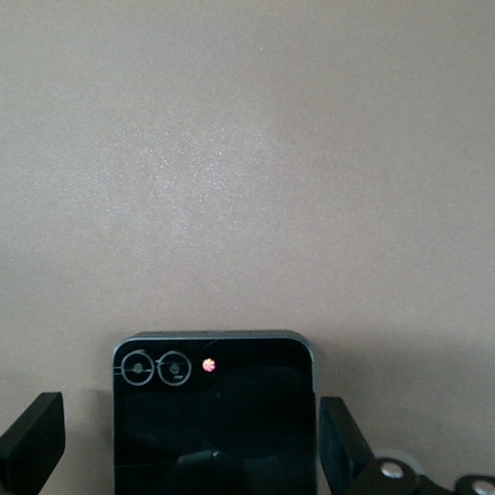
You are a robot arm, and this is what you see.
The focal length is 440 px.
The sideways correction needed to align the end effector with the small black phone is 8 mm right.
